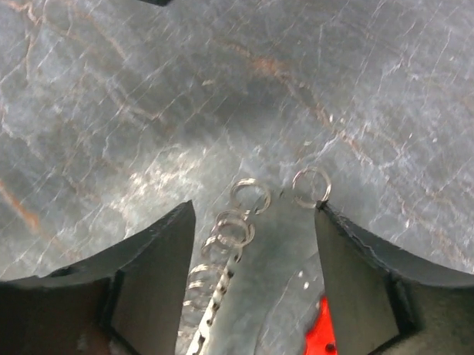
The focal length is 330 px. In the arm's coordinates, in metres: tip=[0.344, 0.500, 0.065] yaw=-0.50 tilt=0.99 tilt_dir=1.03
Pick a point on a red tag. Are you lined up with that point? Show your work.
Red tag: at (320, 337)
Where the gripper would land if lowered straight down: (249, 208)
Error right in the picture: about 0.041 m
Error up in the picture: about -0.075 m
Picture right, in the arm's axes = (cos(yaw), sin(yaw)) = (cos(-0.50), sin(-0.50)) = (0.878, -0.479)
Picture up, in the arm's axes = (-sin(yaw), cos(yaw)) = (0.479, 0.878)
Move = error right * picture right + error up * picture up = 0.041 * (0.878, -0.479) + (-0.075) * (0.479, 0.878) = (0.000, -0.085) m
New position = tip + move = (0.344, 0.500) + (0.000, -0.085) = (0.344, 0.415) m
Distance to move = sqrt(0.000^2 + (-0.085)^2) = 0.085 m
Lined up (within 0.02 m)? 0.085 >= 0.02, so no
